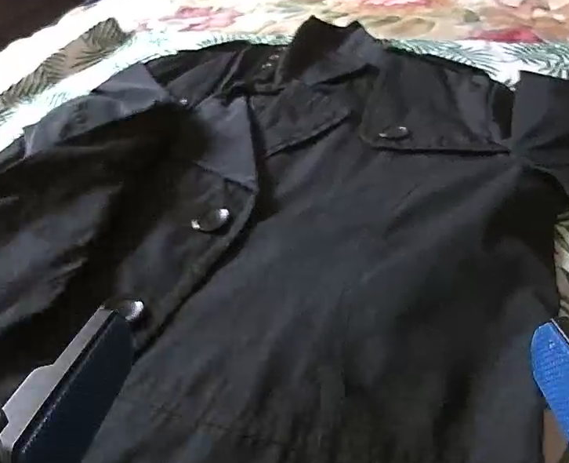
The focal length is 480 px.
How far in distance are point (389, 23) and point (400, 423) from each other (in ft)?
2.045

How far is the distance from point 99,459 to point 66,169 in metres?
0.228

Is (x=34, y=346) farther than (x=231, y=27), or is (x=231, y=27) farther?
(x=231, y=27)

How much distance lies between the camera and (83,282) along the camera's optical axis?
26.1 centimetres

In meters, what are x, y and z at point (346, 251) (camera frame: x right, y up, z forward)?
(0.034, -0.011, 0.261)

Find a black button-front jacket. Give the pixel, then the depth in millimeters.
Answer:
(345, 253), 260 millimeters

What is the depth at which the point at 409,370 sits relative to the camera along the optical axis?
7.57 inches

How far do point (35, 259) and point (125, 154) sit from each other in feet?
0.364

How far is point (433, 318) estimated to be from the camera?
211 mm

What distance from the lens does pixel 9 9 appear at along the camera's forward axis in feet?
4.074

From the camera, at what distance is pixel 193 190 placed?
0.336m

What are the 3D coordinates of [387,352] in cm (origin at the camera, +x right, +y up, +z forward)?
(4.3, -5.3, 20.0)

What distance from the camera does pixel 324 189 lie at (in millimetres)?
320

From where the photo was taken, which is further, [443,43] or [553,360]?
[443,43]

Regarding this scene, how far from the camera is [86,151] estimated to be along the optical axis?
0.341 m

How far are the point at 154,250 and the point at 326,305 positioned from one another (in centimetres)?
11.5

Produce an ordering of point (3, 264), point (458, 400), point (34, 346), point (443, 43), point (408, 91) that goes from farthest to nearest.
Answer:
1. point (443, 43)
2. point (408, 91)
3. point (3, 264)
4. point (34, 346)
5. point (458, 400)

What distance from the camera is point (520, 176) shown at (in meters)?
0.270
